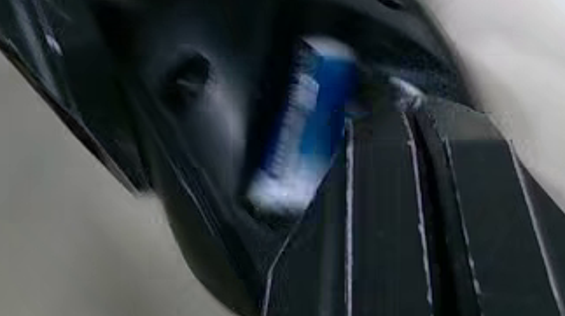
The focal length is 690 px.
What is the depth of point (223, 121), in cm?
11.1
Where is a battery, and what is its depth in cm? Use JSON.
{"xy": [306, 135], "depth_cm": 11.0}
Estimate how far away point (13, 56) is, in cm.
11.9
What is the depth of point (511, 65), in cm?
14.6
